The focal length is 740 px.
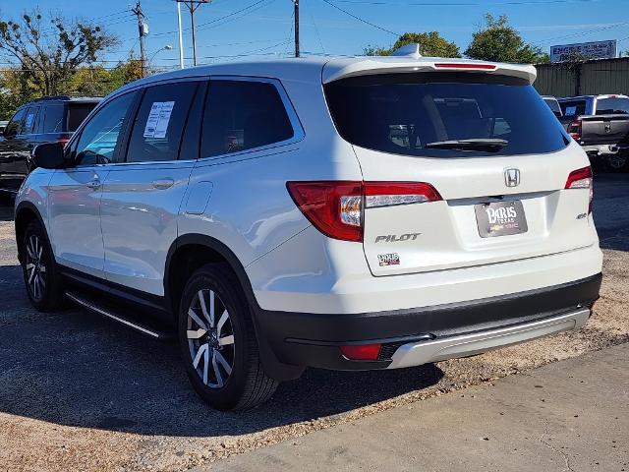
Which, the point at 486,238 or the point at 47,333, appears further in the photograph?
the point at 47,333

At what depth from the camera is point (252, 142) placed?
147 inches

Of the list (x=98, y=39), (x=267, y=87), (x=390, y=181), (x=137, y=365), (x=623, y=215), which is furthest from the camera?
(x=98, y=39)

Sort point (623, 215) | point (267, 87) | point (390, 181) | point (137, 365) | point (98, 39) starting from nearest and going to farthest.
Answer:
point (390, 181), point (267, 87), point (137, 365), point (623, 215), point (98, 39)

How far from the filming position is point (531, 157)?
3.62m

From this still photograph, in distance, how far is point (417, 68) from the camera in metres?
3.53

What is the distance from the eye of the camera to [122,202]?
4.59 m

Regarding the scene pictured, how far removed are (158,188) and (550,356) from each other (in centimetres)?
268

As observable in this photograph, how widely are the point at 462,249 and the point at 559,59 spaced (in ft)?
168

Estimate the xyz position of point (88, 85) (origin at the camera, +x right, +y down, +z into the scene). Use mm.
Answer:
(-17060, -11411, 55969)

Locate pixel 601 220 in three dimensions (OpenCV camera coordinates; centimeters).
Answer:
(398, -21, 1025)

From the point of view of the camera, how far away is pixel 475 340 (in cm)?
338

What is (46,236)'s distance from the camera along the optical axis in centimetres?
585

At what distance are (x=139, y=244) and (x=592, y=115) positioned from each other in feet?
46.6

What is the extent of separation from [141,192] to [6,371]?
4.77ft

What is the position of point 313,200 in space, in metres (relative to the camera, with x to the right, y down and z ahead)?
(-0.01, -0.16, 3.23)

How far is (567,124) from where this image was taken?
16141 millimetres

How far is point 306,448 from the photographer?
3.48 metres

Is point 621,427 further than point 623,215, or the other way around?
point 623,215

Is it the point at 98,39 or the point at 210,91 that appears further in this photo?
the point at 98,39

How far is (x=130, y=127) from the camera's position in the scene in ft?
15.9

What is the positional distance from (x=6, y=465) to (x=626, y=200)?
11364mm

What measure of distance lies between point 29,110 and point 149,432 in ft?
36.0
